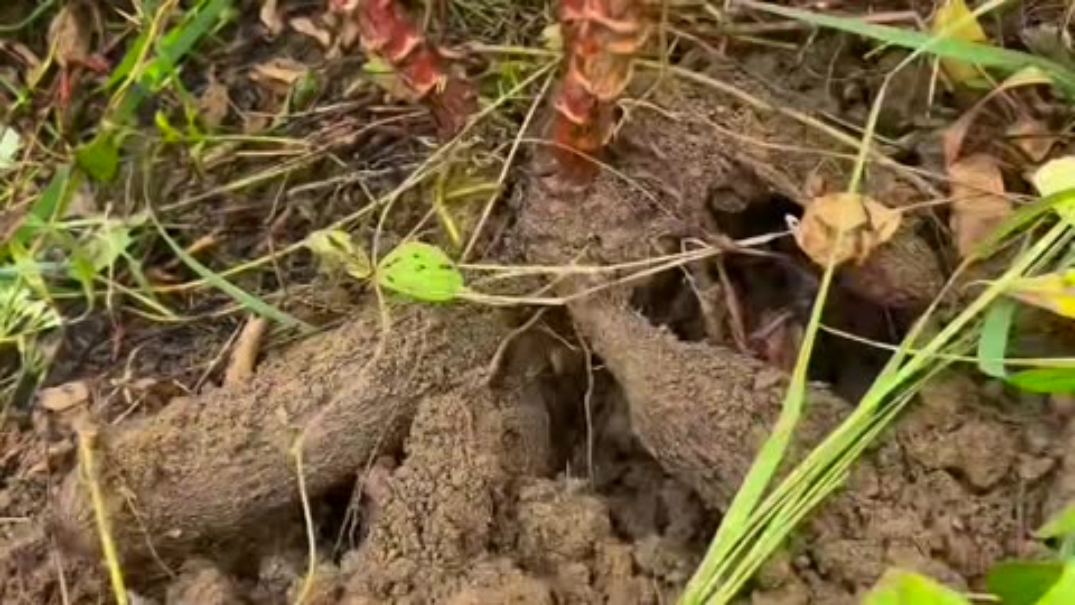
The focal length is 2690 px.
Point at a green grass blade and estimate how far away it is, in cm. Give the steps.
Pixel: (229, 285)
Opposite edges: (151, 218), (312, 328)
Size in pixels = √((312 - 151)² + (328 - 218)²) = 195 px
Real size ≈ 7.0 cm
Distance from the camera = focal length · real size / size in pixels = 2690 · 7.0 / 195 = 96.6 cm
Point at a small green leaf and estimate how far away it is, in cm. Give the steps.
Pixel: (419, 272)
Opposite edges: (381, 263), (462, 283)
Size in pixels = √((462 - 381)² + (283 - 263)²) = 83 px
Real size ≈ 2.8 cm
Distance from the camera = focal length · real size / size in pixels = 2690 · 2.8 / 83 = 90.7 cm
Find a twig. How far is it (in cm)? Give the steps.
Pixel: (245, 350)
Opposite edges: (231, 384), (260, 317)
Size in pixels = √((260 - 231)² + (384 - 317)²) = 73 px
Real size ≈ 2.6 cm
Distance from the camera = focal length · real size / size in pixels = 2690 · 2.6 / 73 = 95.8 cm
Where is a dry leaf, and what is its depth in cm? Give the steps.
Pixel: (845, 227)
Opposite edges: (796, 236), (899, 218)
Size in pixels = √((899 - 796)² + (236 - 218)²) = 105 px
Real size ≈ 3.4 cm
Distance from the camera = focal length · real size / size in pixels = 2690 · 3.4 / 105 = 87.1 cm
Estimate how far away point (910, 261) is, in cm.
89.0
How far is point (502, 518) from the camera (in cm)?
89.0
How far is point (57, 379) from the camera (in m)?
0.986
